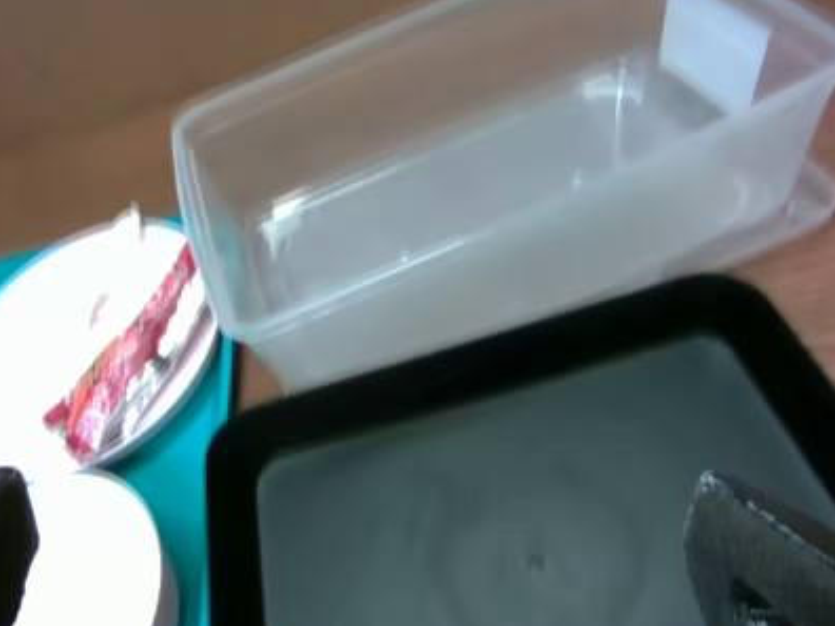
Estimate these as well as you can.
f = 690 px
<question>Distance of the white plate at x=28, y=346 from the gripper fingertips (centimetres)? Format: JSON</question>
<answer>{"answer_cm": 42.0}</answer>
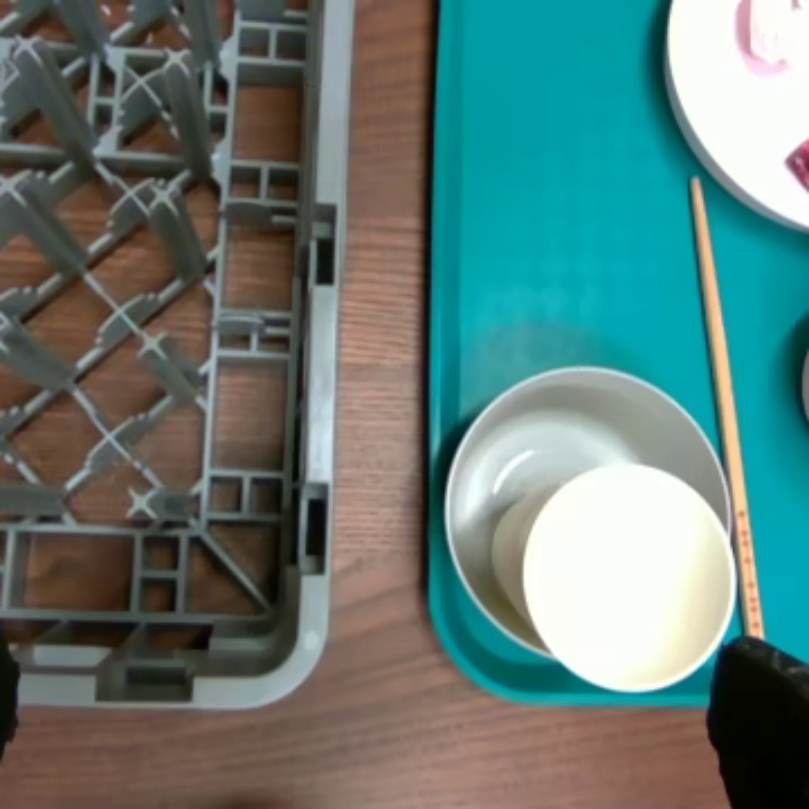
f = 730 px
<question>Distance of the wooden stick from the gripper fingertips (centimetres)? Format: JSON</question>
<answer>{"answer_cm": 35.1}</answer>
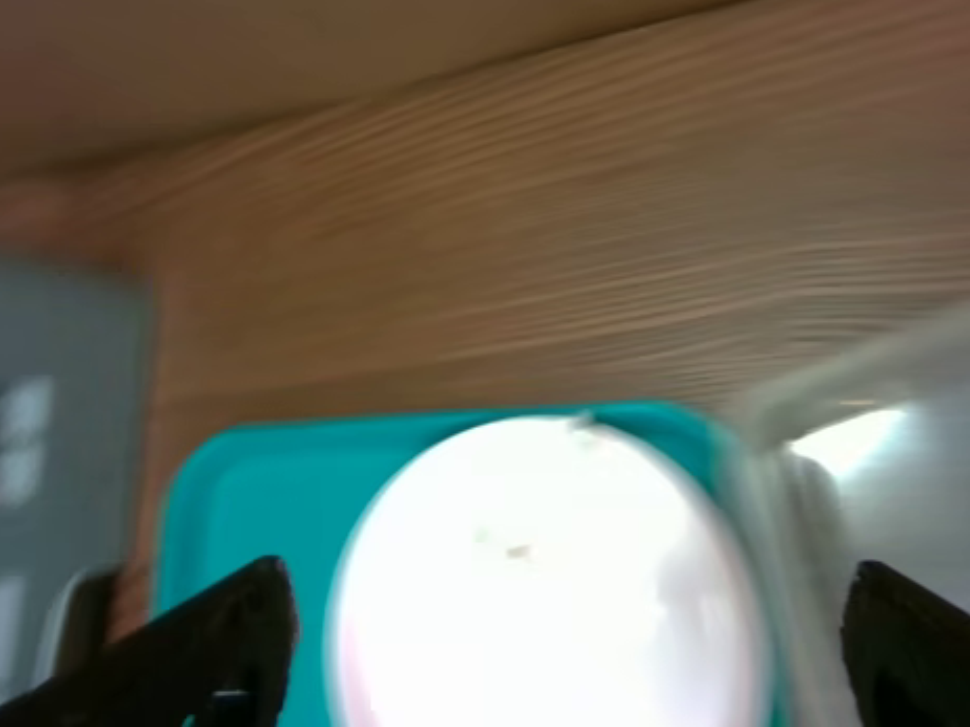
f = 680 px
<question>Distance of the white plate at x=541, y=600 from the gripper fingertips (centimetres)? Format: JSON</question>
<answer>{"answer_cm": 21.1}</answer>
